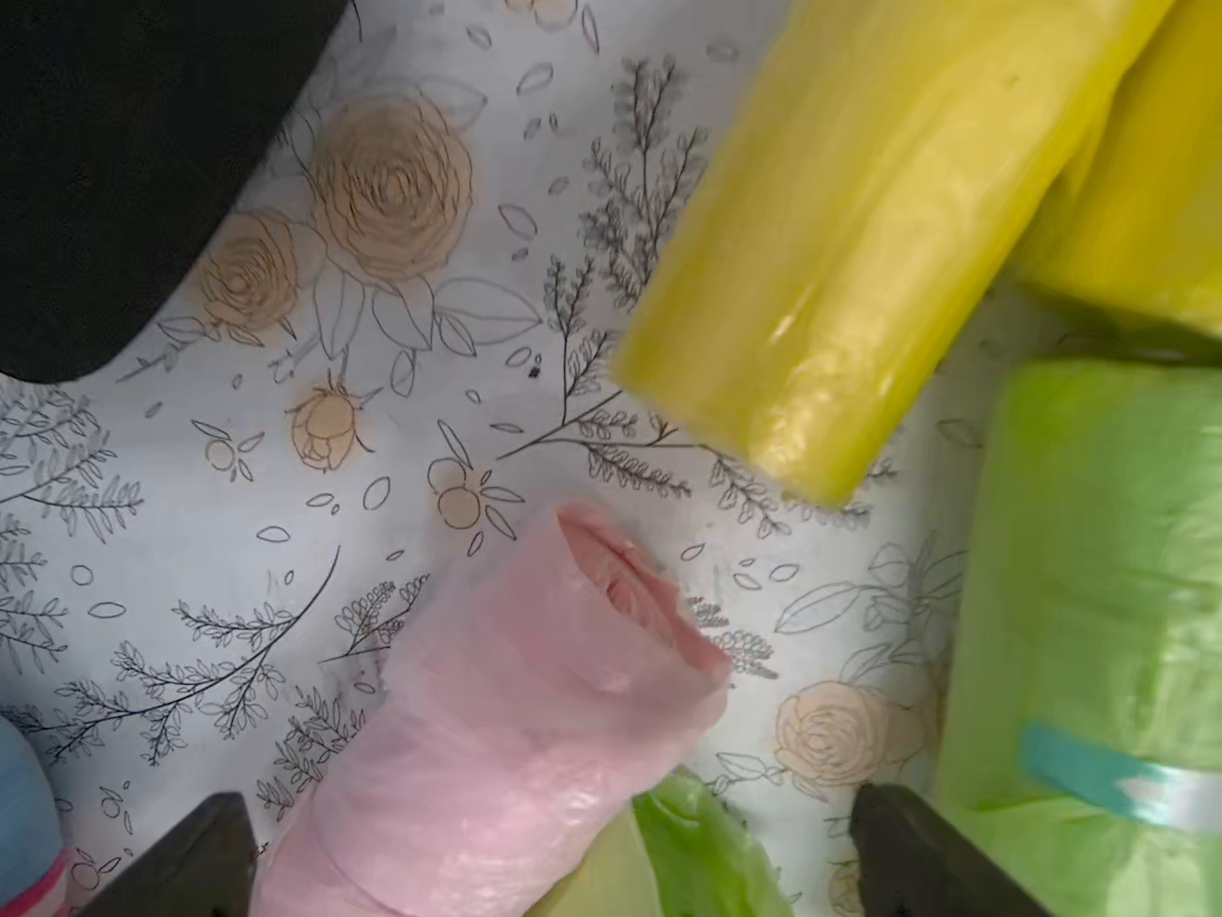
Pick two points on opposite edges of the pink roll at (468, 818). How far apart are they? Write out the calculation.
Actual size: about 4.8 cm
Opposite edges: (370, 720), (544, 893)
Size in pixels = sqrt((544 - 370)^2 + (893 - 720)^2) = 245 px
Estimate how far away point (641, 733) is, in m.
0.118
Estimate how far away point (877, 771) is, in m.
0.163
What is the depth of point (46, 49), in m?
0.141
